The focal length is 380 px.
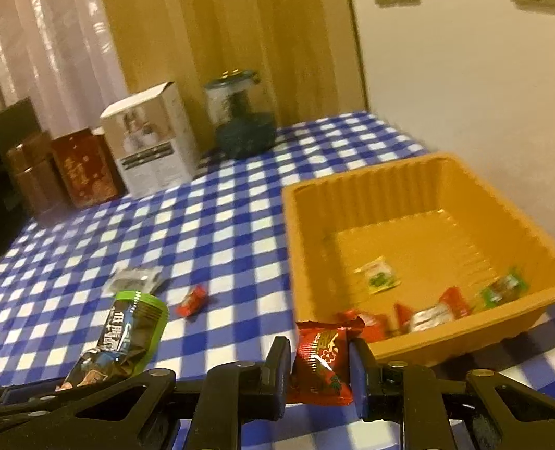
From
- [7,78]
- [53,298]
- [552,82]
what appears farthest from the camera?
[7,78]

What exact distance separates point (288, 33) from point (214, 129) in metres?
0.26

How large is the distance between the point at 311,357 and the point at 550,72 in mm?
344

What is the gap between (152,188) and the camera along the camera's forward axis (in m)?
0.73

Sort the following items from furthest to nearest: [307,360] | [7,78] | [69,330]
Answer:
[7,78] > [69,330] > [307,360]

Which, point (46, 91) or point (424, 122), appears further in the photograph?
point (46, 91)

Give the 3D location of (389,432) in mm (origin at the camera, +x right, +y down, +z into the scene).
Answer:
(75, 143, 234)

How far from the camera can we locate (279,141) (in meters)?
0.80

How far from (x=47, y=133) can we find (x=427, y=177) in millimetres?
740

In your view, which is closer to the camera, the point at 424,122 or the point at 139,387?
the point at 139,387

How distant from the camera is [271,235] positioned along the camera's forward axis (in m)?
0.50

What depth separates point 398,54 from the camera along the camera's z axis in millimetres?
615

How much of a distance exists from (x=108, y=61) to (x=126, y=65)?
0.90 meters

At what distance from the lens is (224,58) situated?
0.77 metres

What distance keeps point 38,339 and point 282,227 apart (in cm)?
36.4

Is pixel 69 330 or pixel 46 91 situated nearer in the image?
pixel 69 330

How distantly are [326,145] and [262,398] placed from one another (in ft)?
2.19

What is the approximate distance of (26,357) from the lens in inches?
15.91

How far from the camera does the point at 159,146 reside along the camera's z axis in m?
0.70

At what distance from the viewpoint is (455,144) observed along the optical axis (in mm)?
518

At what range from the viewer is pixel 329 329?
0.14 metres

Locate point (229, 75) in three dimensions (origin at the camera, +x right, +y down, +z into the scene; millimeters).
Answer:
(-96, -286, 704)

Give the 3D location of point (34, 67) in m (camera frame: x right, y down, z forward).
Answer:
(-1.103, -0.717, 1.406)
